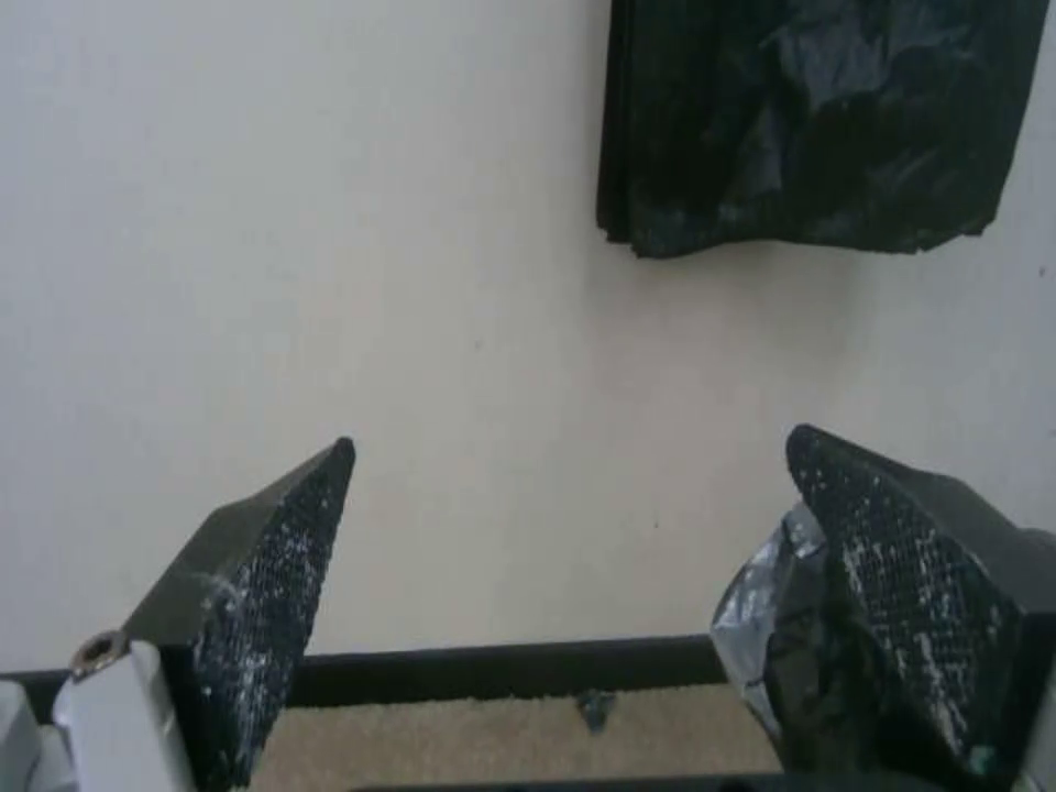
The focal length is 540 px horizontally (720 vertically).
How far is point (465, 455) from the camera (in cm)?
54.0
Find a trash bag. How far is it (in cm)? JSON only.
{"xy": [820, 122], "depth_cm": 38.1}
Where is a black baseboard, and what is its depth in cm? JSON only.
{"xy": [534, 669], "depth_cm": 63.2}
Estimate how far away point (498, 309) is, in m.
0.483
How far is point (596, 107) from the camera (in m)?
0.429
